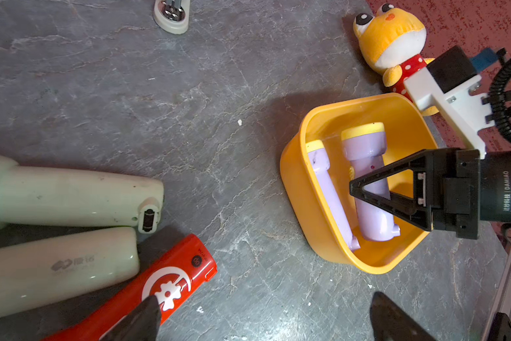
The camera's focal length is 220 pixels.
Operator: I need the distance from the fingertips to the red flashlight seen at (174, 283). [millimetres] Reply in plain English.
Robot: 89 mm from the fingertips.
Operator: Tell me the gap between the fingertips and the lilac flashlight seen at (374, 218). [millimetres] Reply in plain English.
Robot: Something like 189 mm.
Operator: Where is the orange storage box seen at (307, 205) left-right relative to the gripper fingers, and how far? [millimetres] Reply in plain English.
Robot: 42 mm right to line up with the orange storage box seen at (307, 205).
Operator: With 200 mm more along my pointing direction, would I still be short of the orange storage box seen at (307, 205)?
Robot: No
